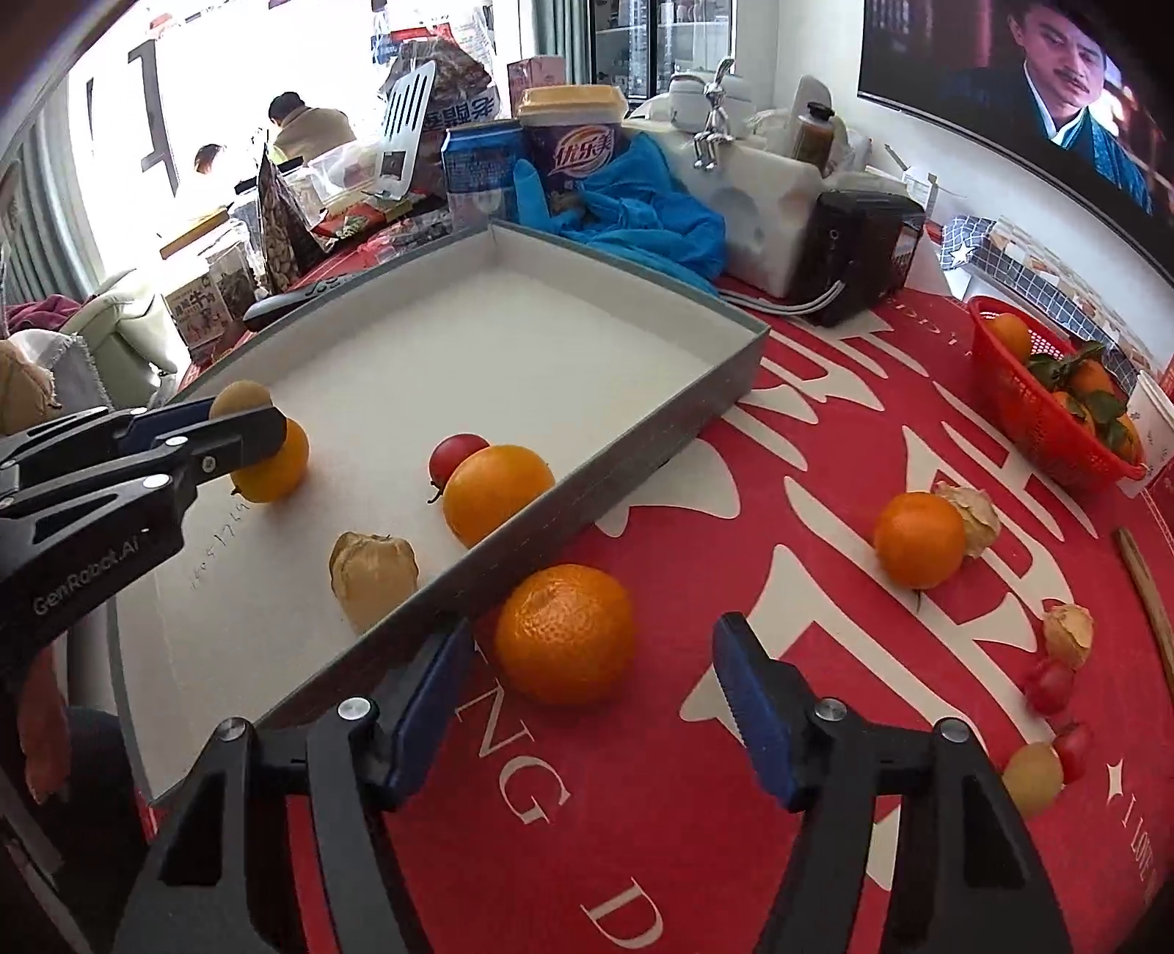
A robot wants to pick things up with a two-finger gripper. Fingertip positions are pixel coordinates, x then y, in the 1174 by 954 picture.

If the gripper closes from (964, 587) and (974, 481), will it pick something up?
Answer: No

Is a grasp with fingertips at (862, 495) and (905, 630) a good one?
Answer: Yes

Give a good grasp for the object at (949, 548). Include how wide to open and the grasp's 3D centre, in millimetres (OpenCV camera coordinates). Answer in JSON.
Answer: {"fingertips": [[855, 502], [950, 613]], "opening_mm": 58, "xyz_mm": [114, 20, 136]}

